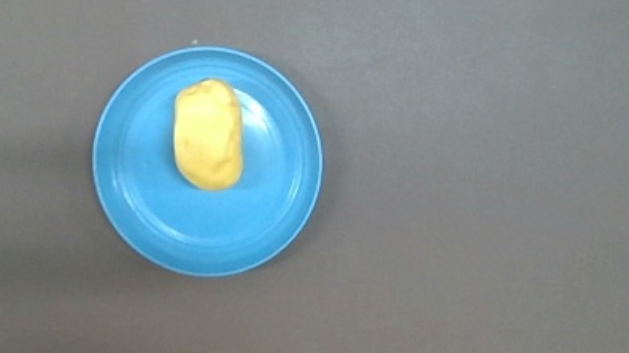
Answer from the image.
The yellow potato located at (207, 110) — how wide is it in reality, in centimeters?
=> 5.3 cm
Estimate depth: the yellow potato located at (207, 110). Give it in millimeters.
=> 490 mm
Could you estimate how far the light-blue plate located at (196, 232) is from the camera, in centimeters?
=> 55.5 cm
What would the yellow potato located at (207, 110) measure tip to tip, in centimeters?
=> 8.9 cm
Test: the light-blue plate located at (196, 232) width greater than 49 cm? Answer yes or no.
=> No
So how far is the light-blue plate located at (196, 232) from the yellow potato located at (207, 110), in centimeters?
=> 11.9 cm
